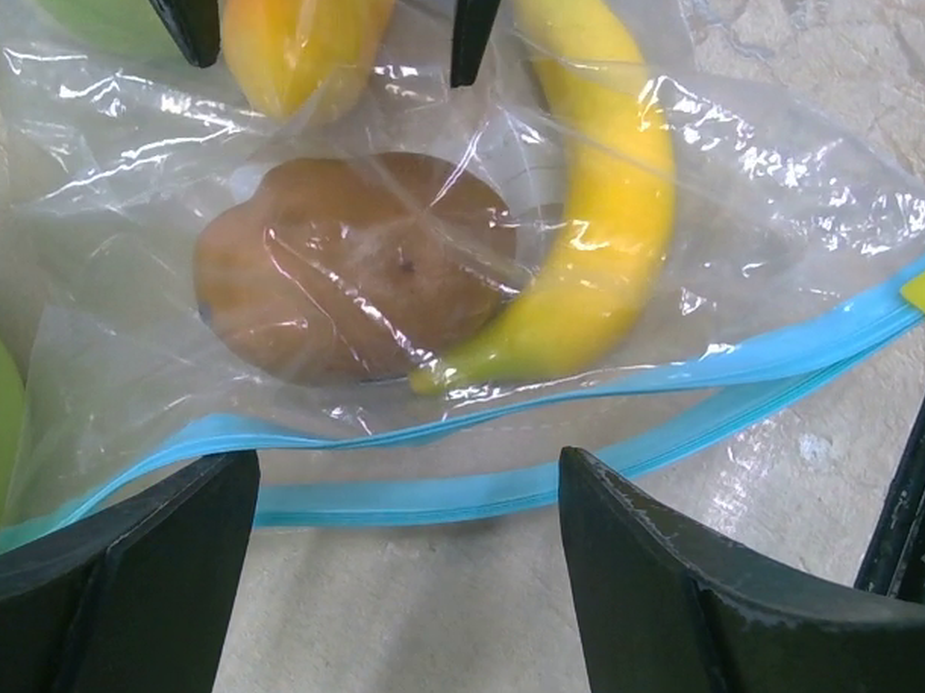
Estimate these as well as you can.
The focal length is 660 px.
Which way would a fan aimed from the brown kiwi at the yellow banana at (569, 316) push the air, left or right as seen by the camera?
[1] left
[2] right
2

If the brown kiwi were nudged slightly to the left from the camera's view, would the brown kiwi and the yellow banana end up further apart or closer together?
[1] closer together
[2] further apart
2

